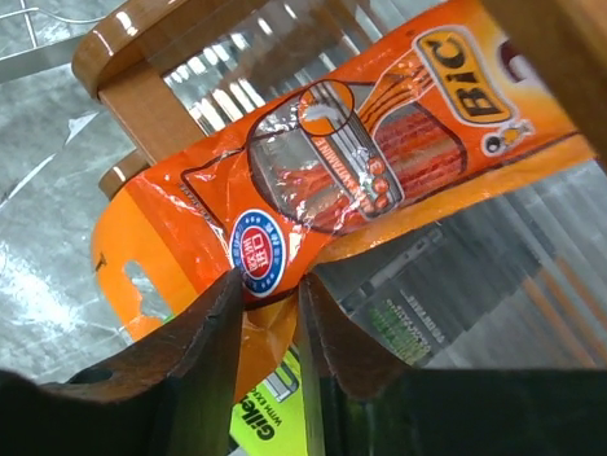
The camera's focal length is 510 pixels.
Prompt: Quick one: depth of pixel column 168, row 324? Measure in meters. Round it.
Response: Estimated at 0.10 m.

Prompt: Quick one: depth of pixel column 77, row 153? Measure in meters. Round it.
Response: Estimated at 0.32 m.

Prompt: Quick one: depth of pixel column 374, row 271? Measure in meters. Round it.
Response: Estimated at 0.25 m.

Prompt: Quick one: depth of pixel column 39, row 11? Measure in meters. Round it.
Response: Estimated at 0.32 m.

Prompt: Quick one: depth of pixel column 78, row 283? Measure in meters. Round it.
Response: Estimated at 0.32 m.

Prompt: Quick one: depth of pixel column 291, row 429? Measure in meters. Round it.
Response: Estimated at 0.25 m.

